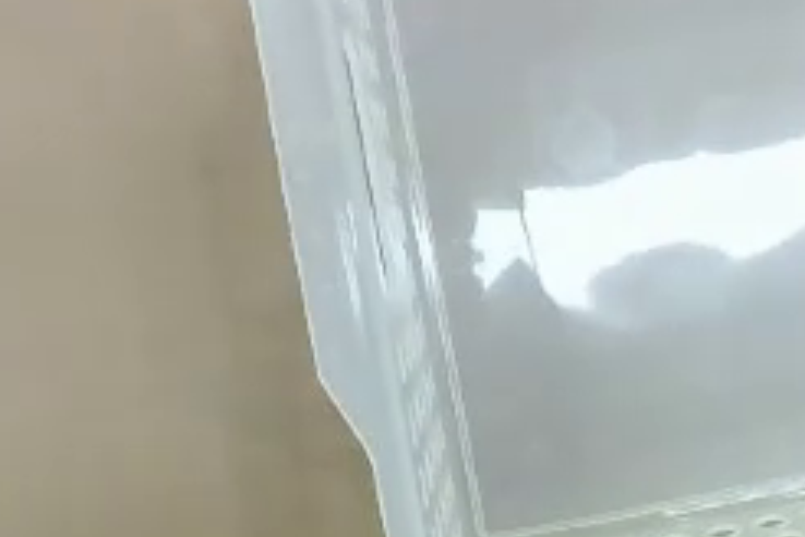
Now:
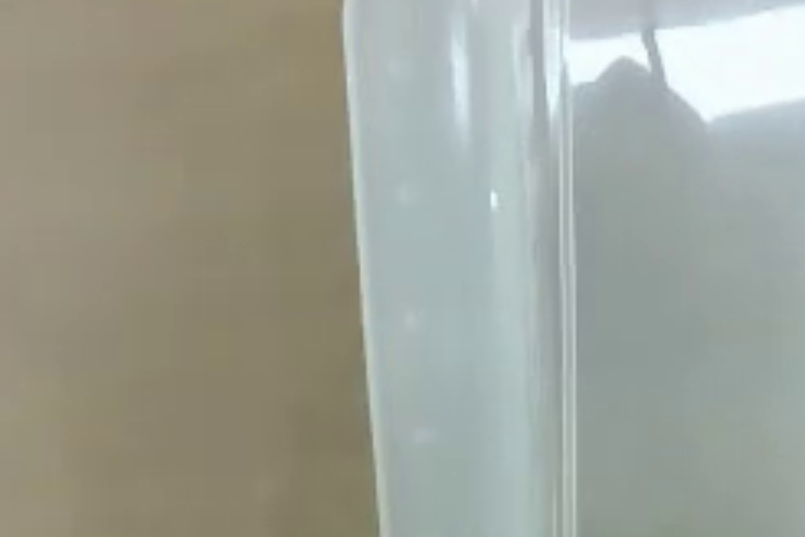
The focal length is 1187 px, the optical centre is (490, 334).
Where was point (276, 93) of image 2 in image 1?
[229, 91]
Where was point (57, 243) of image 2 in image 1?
[93, 195]
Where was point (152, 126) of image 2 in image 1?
[153, 116]
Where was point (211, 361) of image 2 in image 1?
[191, 266]
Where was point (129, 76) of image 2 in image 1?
[139, 86]
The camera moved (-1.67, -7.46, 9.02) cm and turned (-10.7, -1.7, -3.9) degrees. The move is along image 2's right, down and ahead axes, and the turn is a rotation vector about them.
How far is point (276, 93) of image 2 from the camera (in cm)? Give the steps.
Match in image 1: (229, 91)
Lens distortion: small
Without the rotation = (229, 91) rotated by (10.7, 1.7, 3.9) degrees = (277, -167)
Disparity in y = -167 - 93 = -260 px
Pixels from centre = -167 - 334 = -501 px
Depth = (focal length · move down - pixels from centre · move ahead) / disparity = (1187 · (-7.46) - (-501) · 9.02) / (-260) = (-8855.02 - (-4519.02)) / (-260) = -4336 / (-260) = 16.7 cm
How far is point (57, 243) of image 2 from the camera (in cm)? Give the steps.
Match in image 1: (93, 195)
Lens distortion: too large to triangulate
Estimated depth ≈ 16.9 cm
